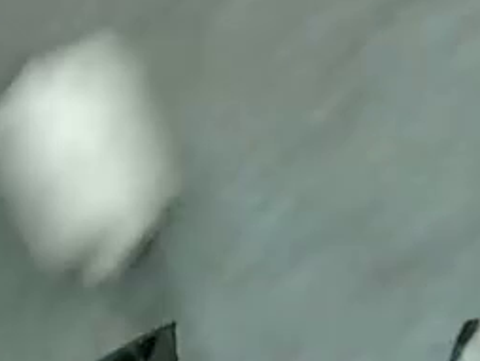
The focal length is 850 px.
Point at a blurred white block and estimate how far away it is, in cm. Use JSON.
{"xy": [78, 152], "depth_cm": 22.1}
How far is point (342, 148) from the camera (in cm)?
22.0
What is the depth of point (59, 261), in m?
0.239
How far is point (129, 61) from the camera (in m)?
0.241
